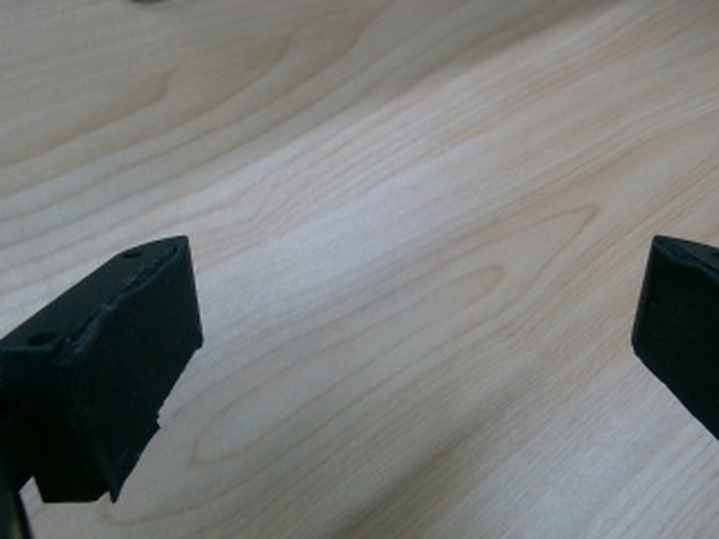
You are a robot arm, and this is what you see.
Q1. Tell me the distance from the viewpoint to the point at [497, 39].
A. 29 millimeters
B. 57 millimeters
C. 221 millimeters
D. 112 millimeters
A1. C.

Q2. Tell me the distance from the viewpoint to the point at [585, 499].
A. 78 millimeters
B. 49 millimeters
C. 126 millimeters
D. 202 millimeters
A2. C.

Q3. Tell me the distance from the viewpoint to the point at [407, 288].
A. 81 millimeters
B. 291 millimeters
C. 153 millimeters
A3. C.

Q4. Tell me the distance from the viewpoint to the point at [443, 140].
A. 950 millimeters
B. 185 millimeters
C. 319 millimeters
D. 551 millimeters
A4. B.

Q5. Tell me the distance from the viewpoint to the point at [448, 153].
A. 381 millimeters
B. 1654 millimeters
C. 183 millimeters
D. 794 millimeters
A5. C.

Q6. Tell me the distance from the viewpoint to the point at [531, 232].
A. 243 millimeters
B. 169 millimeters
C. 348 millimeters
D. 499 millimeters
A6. B.

